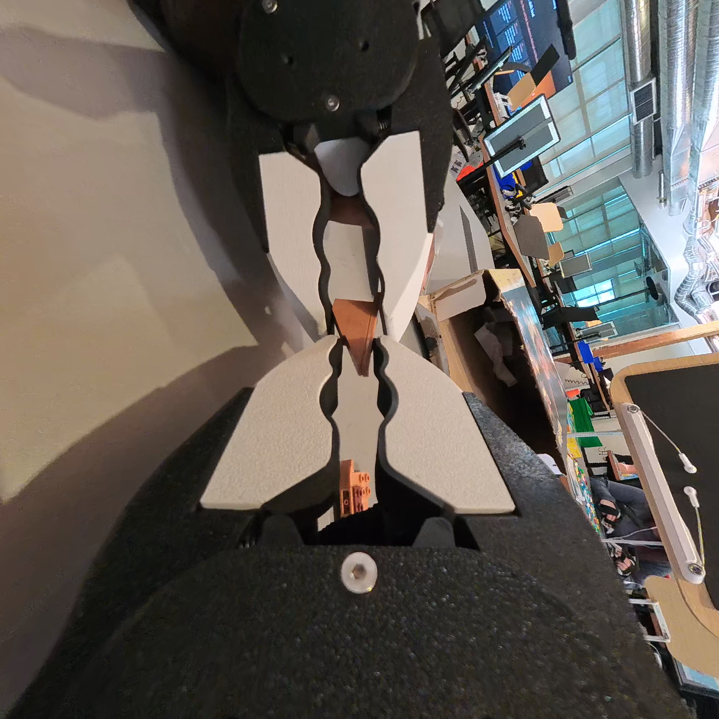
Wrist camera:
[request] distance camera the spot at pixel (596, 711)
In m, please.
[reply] 0.038 m or so.
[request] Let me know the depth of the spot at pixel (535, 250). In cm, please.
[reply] The camera is 248.7 cm from the spot at pixel (535, 250).
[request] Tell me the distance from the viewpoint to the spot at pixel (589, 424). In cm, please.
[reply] The depth is 175.0 cm.
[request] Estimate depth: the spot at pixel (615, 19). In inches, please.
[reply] Roughly 188.6 in from the viewpoint.
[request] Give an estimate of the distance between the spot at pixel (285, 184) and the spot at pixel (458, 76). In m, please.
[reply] roughly 2.341 m
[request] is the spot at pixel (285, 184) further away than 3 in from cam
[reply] Yes.
